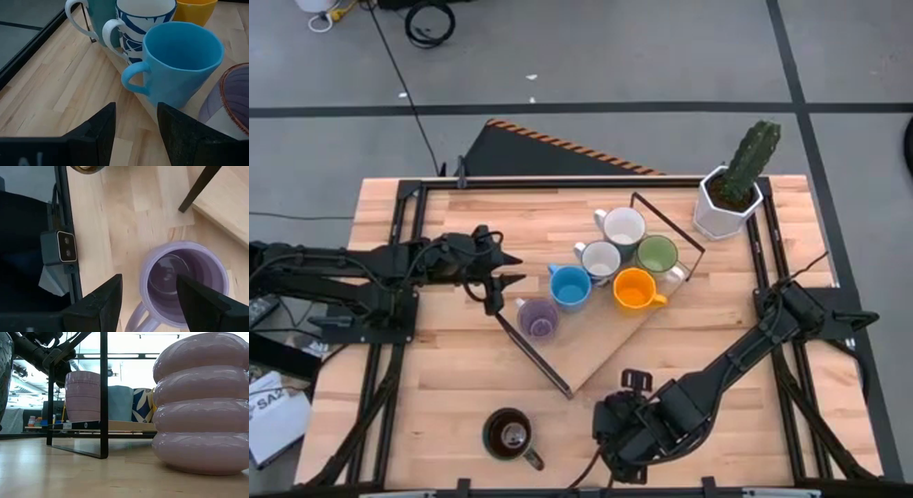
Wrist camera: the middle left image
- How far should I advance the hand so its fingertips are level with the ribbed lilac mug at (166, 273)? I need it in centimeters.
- Roughly 12 centimeters
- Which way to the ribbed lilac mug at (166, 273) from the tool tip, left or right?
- Right
